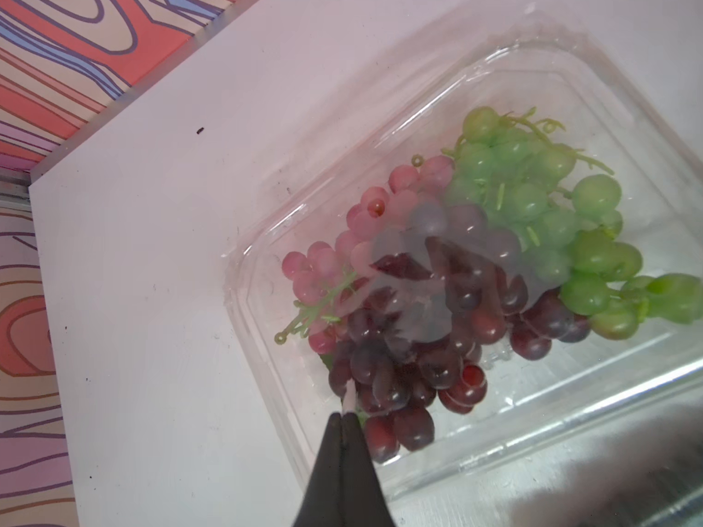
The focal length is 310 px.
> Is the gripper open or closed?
The gripper looks closed, with its dark fingers meeting at the tip.
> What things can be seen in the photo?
A clear plastic container of grapes, a white surface, a colorful patterned material and a dark gripper tip.
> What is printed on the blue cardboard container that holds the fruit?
The container is clear plastic, not blue cardboard.
> Based on this photo, what's the distance between the point near 348,397 and point 646,299? Measure in metres.
approx 0.147 meters
> Please give distance of point 337,326 from point 266,144. Measure in metres.
~0.163 meters
